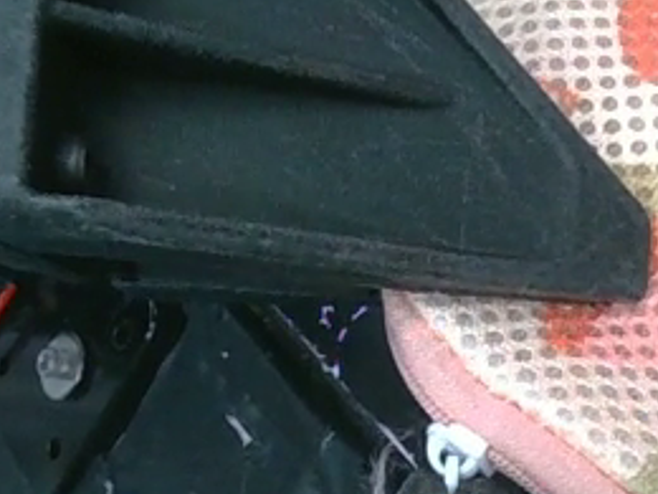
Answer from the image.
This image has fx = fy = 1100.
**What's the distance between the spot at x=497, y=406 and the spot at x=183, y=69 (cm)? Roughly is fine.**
6

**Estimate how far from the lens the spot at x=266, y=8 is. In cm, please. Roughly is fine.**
14

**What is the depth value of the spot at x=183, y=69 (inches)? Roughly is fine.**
5

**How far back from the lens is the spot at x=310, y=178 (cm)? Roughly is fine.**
14

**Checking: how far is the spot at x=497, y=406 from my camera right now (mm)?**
136

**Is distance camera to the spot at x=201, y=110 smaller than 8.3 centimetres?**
no

